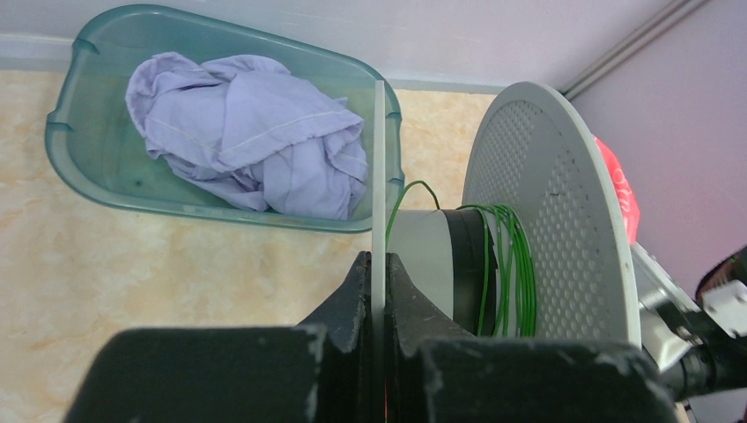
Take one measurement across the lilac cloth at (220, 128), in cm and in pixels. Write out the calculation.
Physical size ≈ 26.4 cm
Endpoints: (132, 118), (360, 145)
Apparent size = √((360 - 132)² + (145 - 118)²) = 230 px
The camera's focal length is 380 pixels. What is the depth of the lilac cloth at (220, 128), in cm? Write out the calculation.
Depth = focal length · physical size / apparent size = 380 · 26.4 / 230 = 43.6 cm
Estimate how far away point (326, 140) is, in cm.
47.2
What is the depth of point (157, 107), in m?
0.41
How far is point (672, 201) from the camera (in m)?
0.70
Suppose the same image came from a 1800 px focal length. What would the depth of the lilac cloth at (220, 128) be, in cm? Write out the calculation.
Depth = focal length · physical size / apparent size = 1800 · 26.4 / 230 = 206.6 cm
